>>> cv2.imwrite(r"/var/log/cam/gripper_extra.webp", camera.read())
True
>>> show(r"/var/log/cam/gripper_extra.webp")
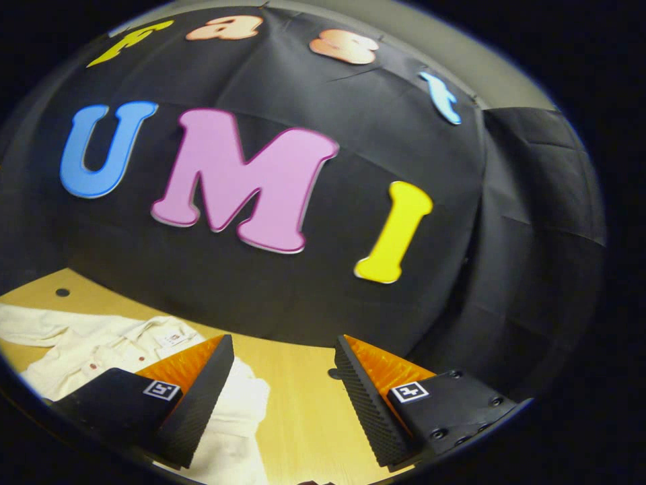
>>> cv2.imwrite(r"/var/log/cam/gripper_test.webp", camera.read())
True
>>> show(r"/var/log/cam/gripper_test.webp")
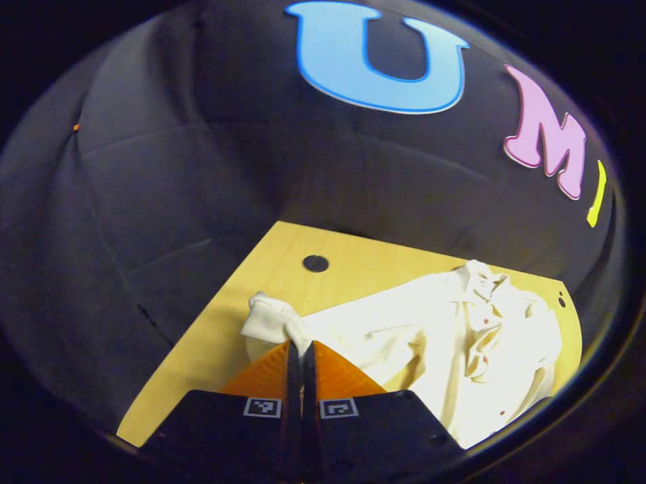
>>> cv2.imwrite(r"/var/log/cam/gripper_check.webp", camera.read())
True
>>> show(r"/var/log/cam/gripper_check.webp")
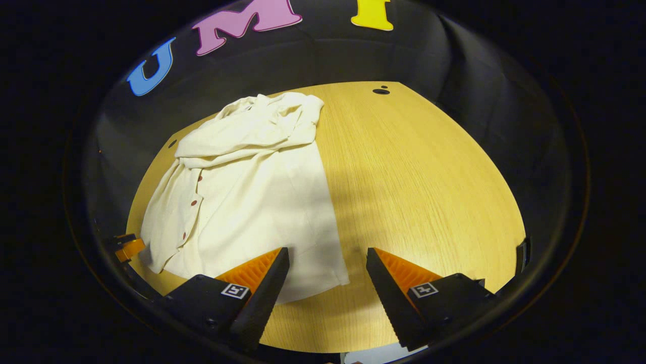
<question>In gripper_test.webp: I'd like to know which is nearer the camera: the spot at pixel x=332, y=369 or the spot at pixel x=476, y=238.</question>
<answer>the spot at pixel x=332, y=369</answer>
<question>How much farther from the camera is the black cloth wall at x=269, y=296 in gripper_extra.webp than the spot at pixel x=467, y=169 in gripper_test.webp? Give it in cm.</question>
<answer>19.2 cm</answer>
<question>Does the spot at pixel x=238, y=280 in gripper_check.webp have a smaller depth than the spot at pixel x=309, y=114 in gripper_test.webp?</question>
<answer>yes</answer>
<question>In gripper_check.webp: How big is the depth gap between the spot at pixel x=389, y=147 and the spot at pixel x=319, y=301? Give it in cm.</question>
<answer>12.2 cm</answer>
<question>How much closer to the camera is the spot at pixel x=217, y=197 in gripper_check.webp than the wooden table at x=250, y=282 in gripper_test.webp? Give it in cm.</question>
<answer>12.1 cm</answer>
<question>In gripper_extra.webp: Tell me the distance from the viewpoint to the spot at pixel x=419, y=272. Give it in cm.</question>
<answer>61.9 cm</answer>
